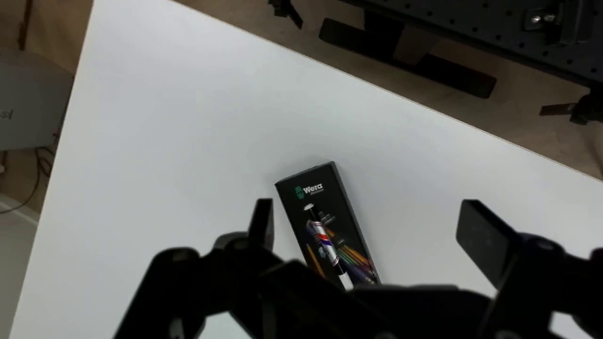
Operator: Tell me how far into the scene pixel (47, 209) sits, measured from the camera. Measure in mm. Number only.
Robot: 670
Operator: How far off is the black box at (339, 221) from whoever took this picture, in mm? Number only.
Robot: 529
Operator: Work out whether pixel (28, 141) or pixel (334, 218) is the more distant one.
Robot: pixel (28, 141)
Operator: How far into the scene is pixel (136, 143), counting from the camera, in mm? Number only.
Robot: 610
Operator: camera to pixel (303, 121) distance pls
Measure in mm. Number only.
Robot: 548
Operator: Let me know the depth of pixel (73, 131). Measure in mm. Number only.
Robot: 631
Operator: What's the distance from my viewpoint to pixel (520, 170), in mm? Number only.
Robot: 503
